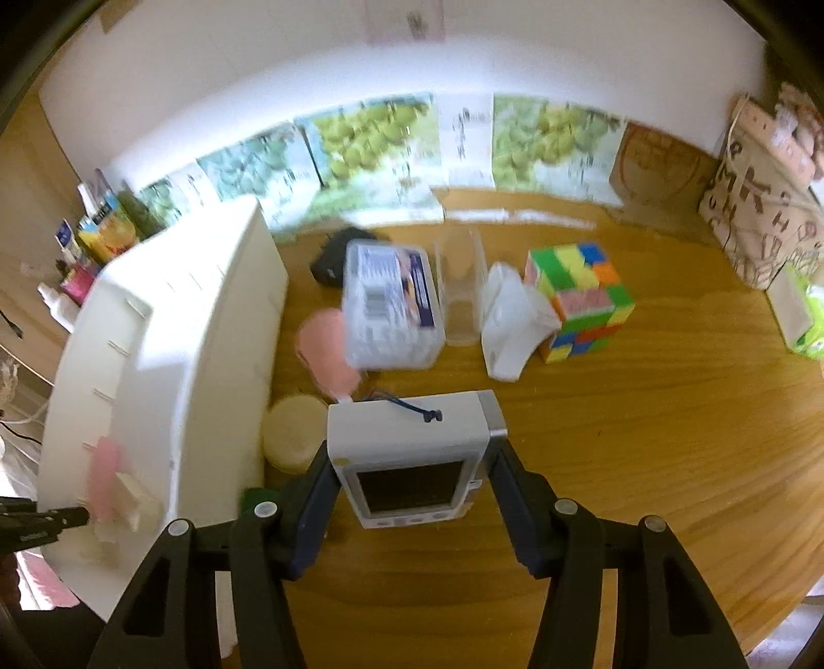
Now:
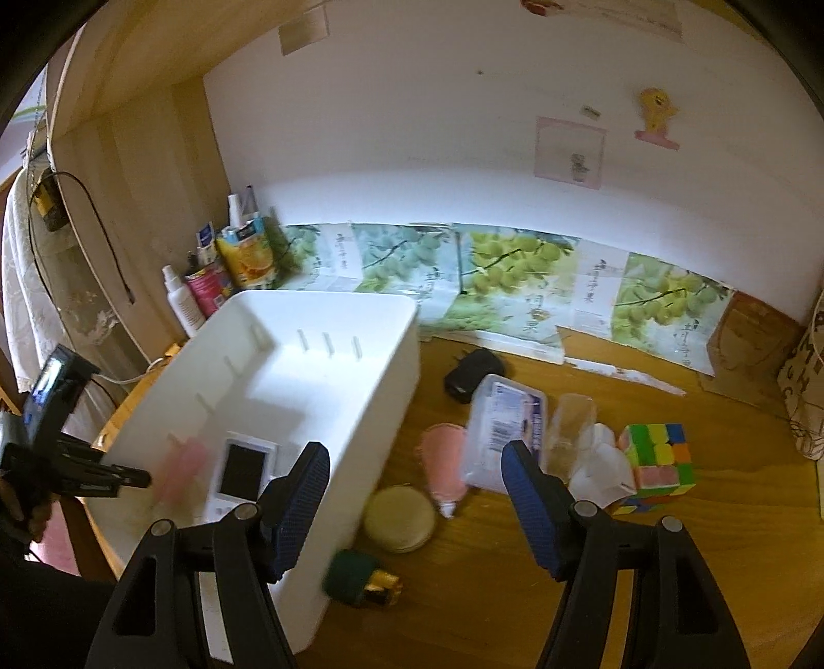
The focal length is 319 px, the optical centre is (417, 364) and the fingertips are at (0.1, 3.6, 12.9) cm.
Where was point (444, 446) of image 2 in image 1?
[323, 337]
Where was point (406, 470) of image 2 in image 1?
[294, 379]
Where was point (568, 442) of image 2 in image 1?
[466, 295]
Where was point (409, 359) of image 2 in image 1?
[264, 260]
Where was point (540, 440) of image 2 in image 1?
[428, 297]
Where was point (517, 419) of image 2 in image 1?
[393, 280]
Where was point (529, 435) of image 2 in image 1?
[412, 294]
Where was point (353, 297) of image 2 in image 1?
[198, 221]
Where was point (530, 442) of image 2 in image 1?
[416, 302]
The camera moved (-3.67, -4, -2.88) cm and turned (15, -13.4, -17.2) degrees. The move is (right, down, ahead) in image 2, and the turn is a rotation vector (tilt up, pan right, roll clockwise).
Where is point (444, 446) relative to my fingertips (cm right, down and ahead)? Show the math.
Same point in image 1: (323, 337)
Lens distortion: too large to triangulate
Depth ≈ 25.4 cm
Right of the camera ≈ 2.2 cm
Down from the camera ≈ 6.8 cm
Offset = (right, down, depth) - fingertips = (2.2, 6.8, 25.4) - (0.1, 3.6, 12.9) = (2.1, 3.2, 12.5) cm
Between the fingers? no
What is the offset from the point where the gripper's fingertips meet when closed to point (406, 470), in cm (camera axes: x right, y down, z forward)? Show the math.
Same point in image 1: (294, 379)
Lens distortion: too large to triangulate
Depth ≈ 26.0 cm
Right of the camera ≈ -0.9 cm
Down from the camera ≈ 9.0 cm
Offset = (right, down, depth) - fingertips = (-0.9, 9.0, 26.0) - (0.1, 3.6, 12.9) = (-1.0, 5.4, 13.1) cm
Between the fingers? no
